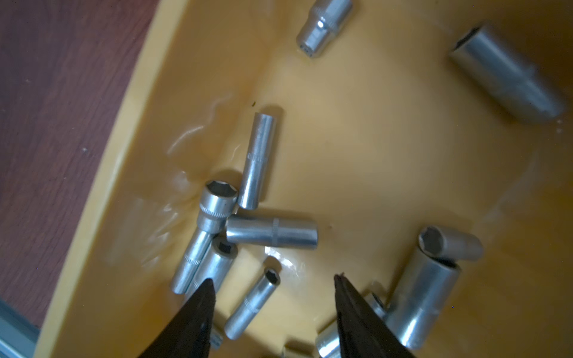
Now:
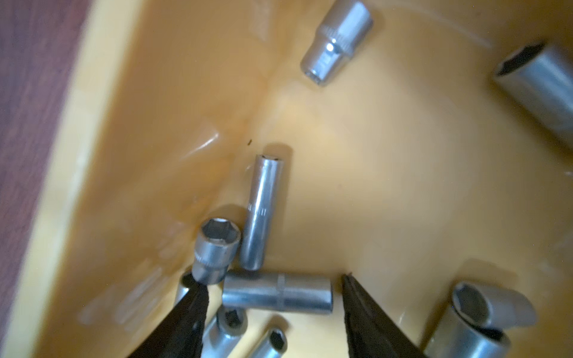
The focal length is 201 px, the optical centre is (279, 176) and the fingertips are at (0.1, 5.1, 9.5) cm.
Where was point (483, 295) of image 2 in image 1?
[440, 232]
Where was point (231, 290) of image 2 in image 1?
[233, 228]
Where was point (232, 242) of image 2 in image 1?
[231, 197]
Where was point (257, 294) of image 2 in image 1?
[256, 232]
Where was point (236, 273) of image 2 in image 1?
[237, 216]
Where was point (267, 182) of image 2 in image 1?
[263, 134]
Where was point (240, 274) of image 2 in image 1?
[240, 216]
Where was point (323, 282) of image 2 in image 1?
[311, 224]
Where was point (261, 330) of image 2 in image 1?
[260, 271]
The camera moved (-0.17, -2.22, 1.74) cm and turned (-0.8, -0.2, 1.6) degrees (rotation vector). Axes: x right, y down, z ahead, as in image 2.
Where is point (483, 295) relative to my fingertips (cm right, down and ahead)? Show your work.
Match in image 1: (440, 232)
Lens distortion: small
Without the rotation = (440, 232) rotated by (0.8, 0.2, -1.6) degrees = (442, 225)
Parallax in y = 225 - 295 = -70 px
Pixels from centre = 225 - 176 = 49 px
Depth = (focal length · move down - pixels from centre · move ahead) / parallax = (201 · (-2.22) - 49 · 1.74) / (-70) = (-446.22 - 85.26) / (-70) = -531.48 / (-70) = 7.6 cm
Right of the camera ≈ 7.7 cm
Down from the camera ≈ 4.2 cm
From the fingertips = (right, down, depth) - fingertips = (7.7, 4.2, 7.6) - (0.1, 5.1, 9.5) = (7.6, -0.9, -1.9) cm
Between the fingers? no
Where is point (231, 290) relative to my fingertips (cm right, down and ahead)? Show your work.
Match in image 1: (233, 228)
Lens distortion: small
Without the rotation = (233, 228) rotated by (0.8, 0.2, -1.6) degrees = (235, 226)
Parallax in y = 226 - 290 = -64 px
Pixels from centre = 226 - 176 = 50 px
Depth = (focal length · move down - pixels from centre · move ahead) / parallax = (201 · (-2.22) - 50 · 1.74) / (-64) = (-446.22 - 87) / (-64) = -533.22 / (-64) = 8.3 cm
Right of the camera ≈ -2.0 cm
Down from the camera ≈ 4.4 cm
From the fingertips = (right, down, depth) - fingertips = (-2.0, 4.4, 8.3) - (0.1, 5.1, 9.5) = (-2.1, -0.7, -1.2) cm
Between the fingers? maybe
